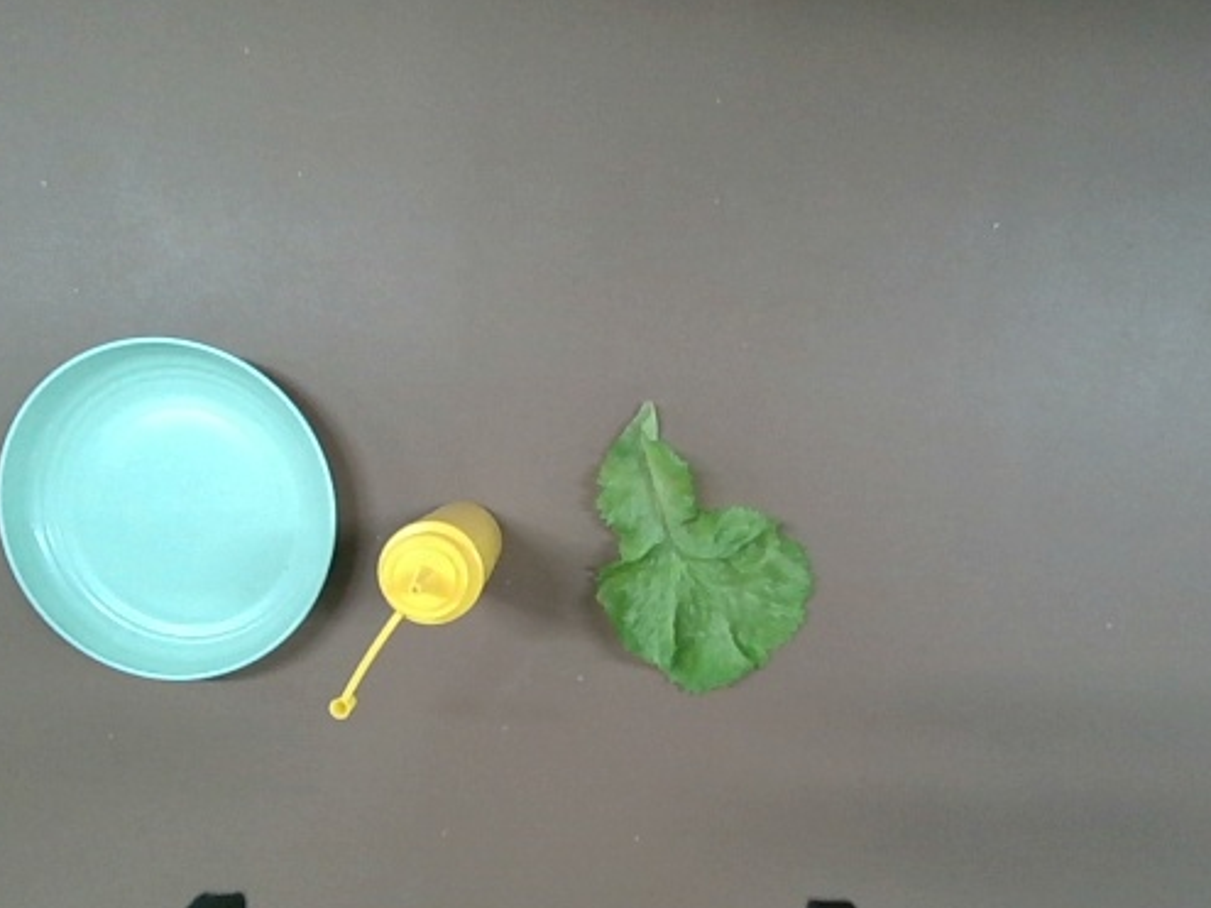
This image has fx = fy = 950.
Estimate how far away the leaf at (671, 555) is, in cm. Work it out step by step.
Real size ~ 14.6 cm
Edge pixels: (595, 484), (773, 652)
Size in the image = sqrt((773 - 595)**2 + (652 - 484)**2) = 245 px
Distance = focal length * real size / size in the image = 950 * 14.6 / 245 = 56.6 cm
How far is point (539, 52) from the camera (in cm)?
52.2
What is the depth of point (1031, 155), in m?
0.525
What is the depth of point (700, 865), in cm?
59.9
